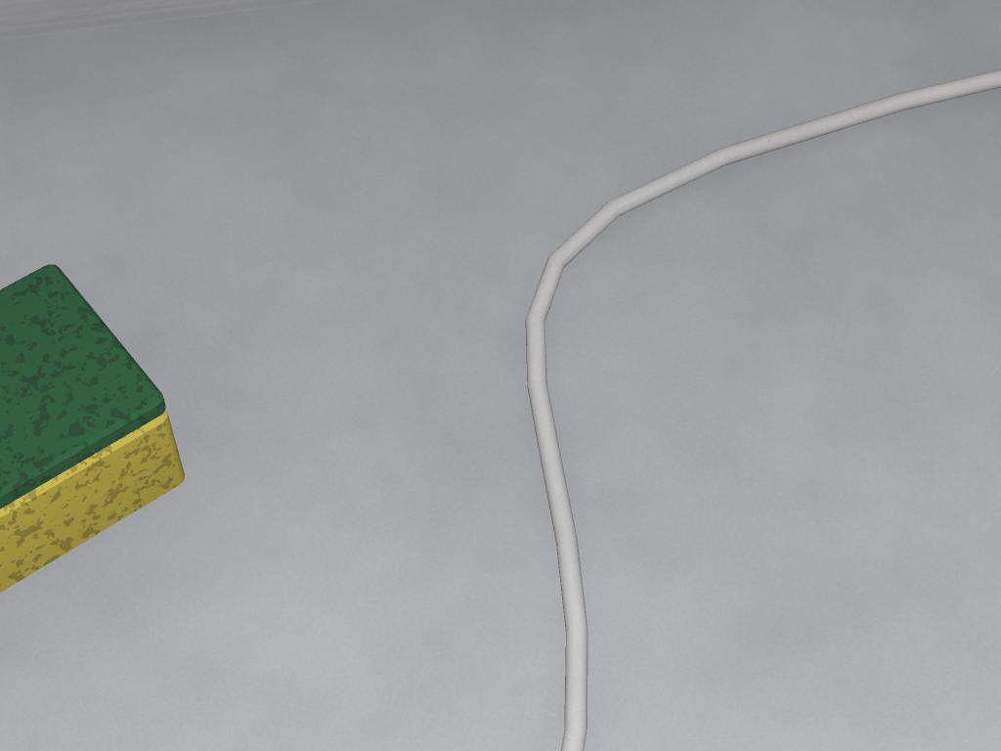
(1) Give me the depth of the surface at (611, 455). Report lengths in cm. Answer in a sentence.
Solution: The depth is 47.4 cm.
(2) Say which is more distant from the camera: the surface at (586, 704) or the surface at (74, 7). Answer in a sentence.
Solution: It would be the surface at (74, 7).
(3) What's the depth of the surface at (553, 515) in this frame (cm)? Answer in a sentence.
Solution: It's 45.8 cm away.
